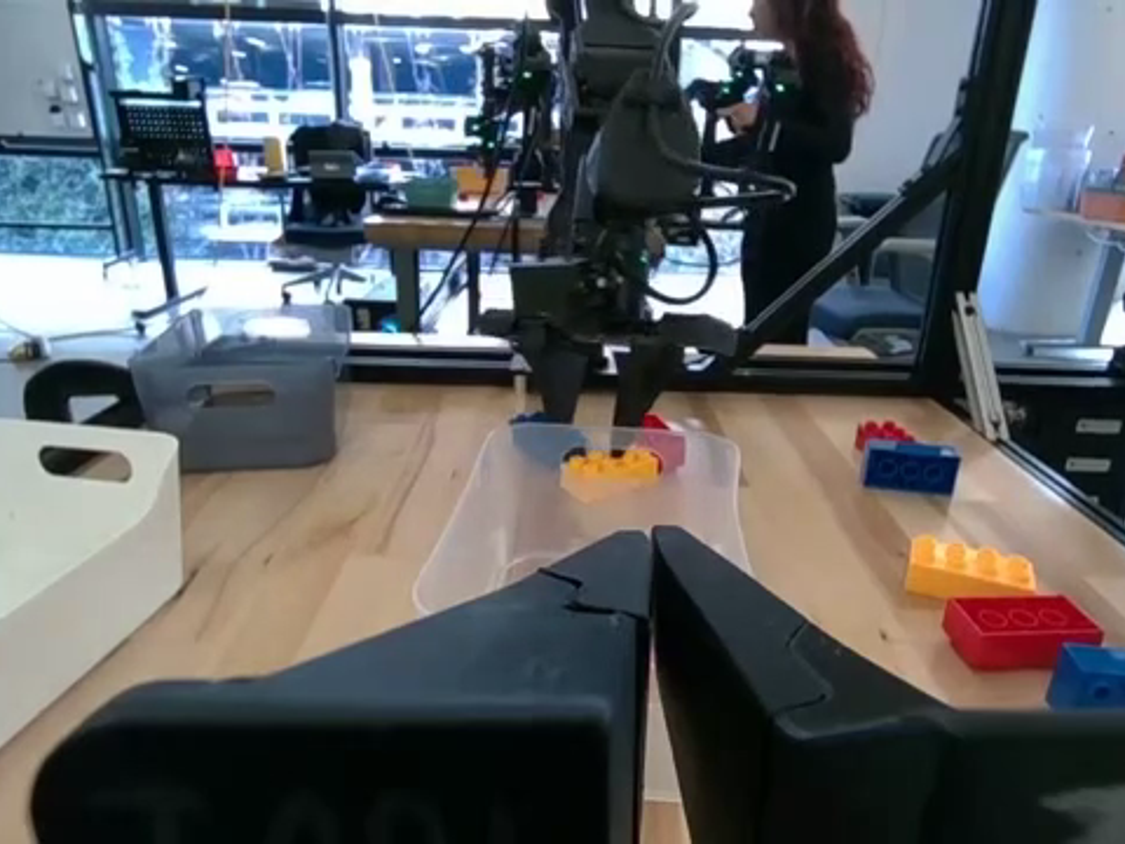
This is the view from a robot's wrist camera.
**Moving sideways at a steady speed, the yellow brick @ [957, 570] would exit the picture quickest by heading which way, right or left?**
Right

**To keep a napkin apart from the red block @ [1008, 631], which side of the photo, left or right, should it be placed on?**
Left

